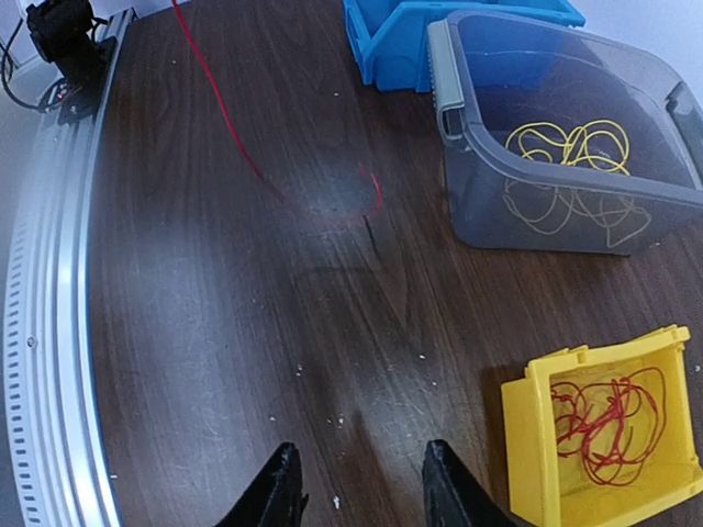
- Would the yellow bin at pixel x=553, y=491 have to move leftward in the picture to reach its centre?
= yes
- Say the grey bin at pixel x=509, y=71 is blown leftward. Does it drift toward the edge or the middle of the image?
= the middle
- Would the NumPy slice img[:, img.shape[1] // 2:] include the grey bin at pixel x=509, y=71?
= yes
